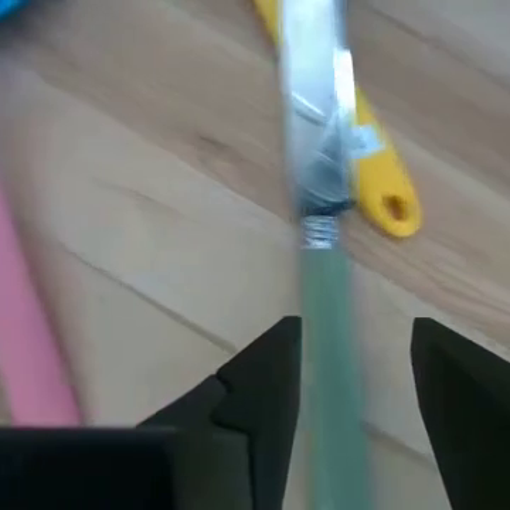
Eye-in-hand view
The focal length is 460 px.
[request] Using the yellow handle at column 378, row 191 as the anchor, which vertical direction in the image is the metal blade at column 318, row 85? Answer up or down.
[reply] up
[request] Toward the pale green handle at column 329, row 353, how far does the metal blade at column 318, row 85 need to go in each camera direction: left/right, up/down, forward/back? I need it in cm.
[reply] 0.4 to the right, then 8.5 down, then 0.2 forward
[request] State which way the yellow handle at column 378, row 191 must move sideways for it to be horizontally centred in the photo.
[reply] left
